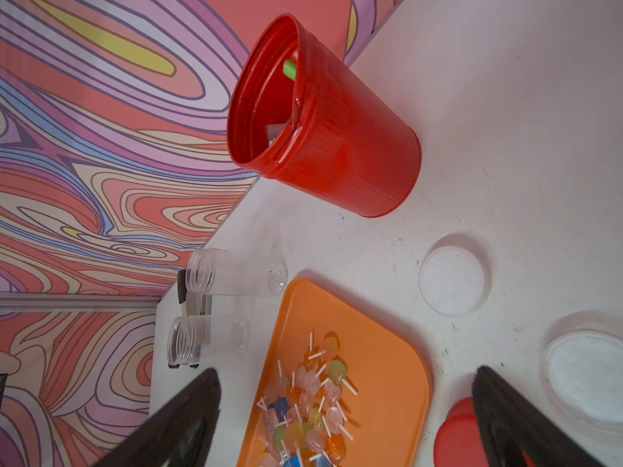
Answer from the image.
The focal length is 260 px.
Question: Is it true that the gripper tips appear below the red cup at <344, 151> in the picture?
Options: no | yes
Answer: yes

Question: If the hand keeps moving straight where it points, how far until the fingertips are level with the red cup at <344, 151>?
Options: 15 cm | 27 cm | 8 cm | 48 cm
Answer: 15 cm

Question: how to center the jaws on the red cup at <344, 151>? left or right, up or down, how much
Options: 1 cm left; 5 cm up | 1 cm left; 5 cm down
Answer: 1 cm left; 5 cm up

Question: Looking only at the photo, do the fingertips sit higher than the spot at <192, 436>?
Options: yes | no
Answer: yes

